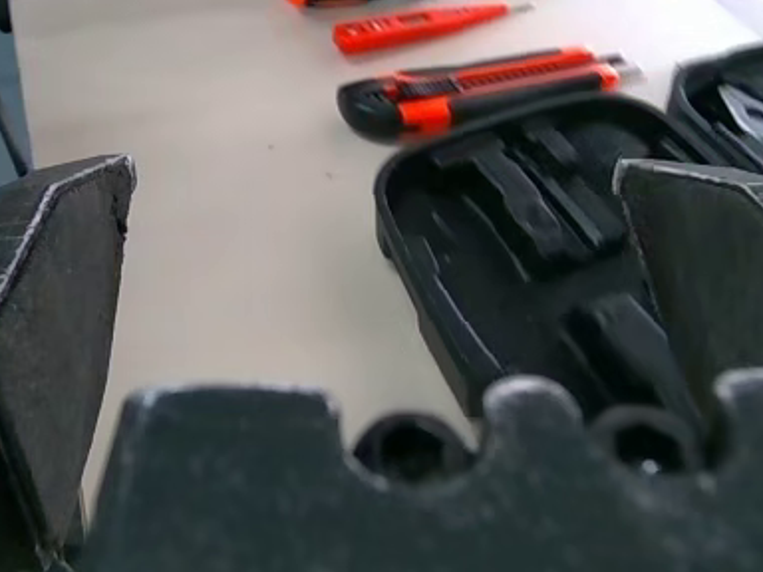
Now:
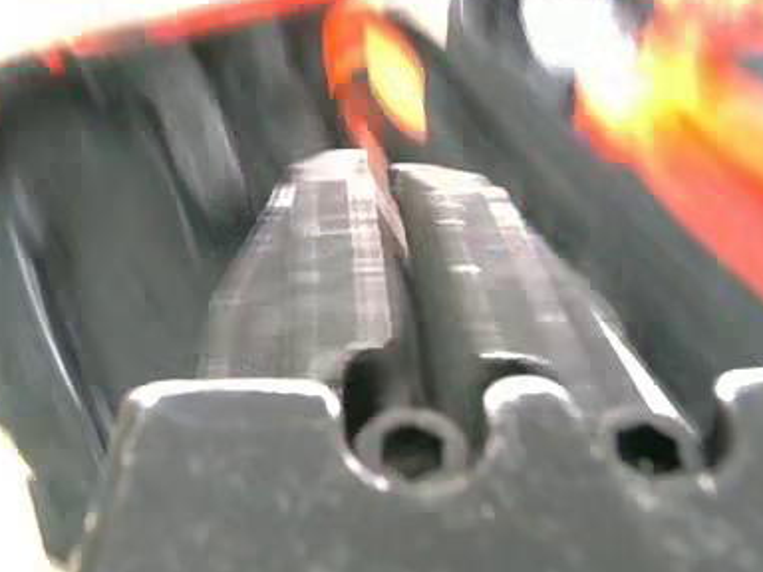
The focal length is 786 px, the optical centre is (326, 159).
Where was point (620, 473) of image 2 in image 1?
on the gripper
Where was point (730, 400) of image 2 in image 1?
on the gripper
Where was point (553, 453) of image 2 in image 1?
on the gripper
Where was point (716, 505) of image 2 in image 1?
on the gripper
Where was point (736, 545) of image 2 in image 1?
on the gripper
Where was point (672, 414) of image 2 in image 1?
on the gripper
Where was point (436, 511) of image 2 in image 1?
on the gripper
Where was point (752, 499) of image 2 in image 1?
on the gripper
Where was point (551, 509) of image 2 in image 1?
on the gripper
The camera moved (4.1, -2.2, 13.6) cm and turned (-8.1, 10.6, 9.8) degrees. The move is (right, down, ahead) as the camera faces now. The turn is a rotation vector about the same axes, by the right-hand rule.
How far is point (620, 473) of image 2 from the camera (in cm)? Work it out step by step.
In image 1: it moves with the camera, so can't triangulate
Depth ≈ 5.6 cm
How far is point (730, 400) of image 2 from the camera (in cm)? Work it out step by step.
In image 1: it moves with the camera, so can't triangulate
Depth ≈ 6.0 cm
